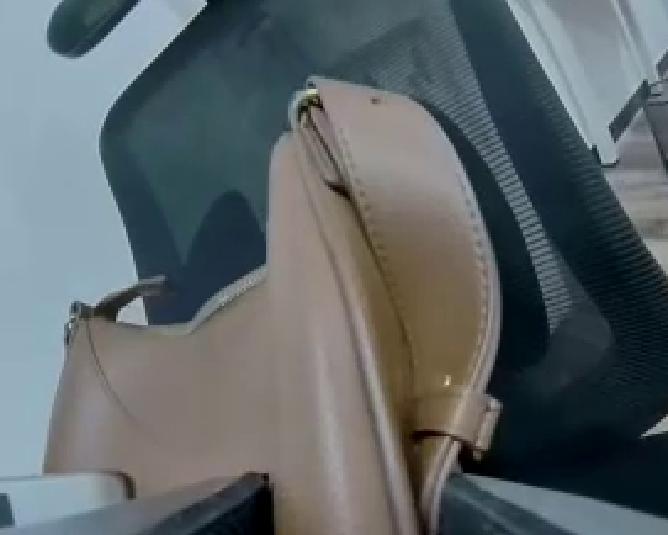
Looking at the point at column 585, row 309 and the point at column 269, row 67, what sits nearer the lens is the point at column 585, row 309.
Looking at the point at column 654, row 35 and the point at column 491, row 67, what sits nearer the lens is the point at column 491, row 67.
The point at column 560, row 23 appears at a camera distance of 111cm.
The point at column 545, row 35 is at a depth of 110cm.
